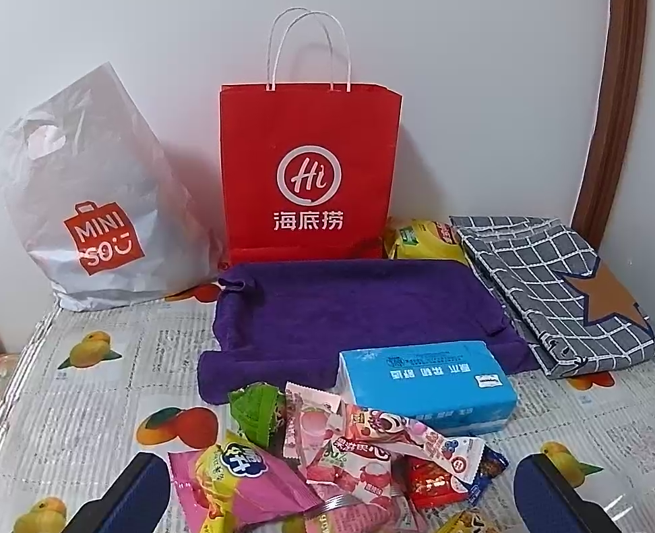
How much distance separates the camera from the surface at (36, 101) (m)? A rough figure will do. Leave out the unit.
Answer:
0.51
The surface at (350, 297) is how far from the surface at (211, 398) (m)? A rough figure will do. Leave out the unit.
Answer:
0.24
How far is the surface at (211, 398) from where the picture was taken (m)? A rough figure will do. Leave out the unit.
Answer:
0.39
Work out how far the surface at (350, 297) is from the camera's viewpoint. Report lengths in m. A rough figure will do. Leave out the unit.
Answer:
0.56
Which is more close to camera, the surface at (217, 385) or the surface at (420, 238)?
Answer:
surface at (217, 385)
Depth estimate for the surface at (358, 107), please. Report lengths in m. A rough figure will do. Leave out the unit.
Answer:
0.50
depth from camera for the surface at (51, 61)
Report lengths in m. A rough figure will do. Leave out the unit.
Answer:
0.48
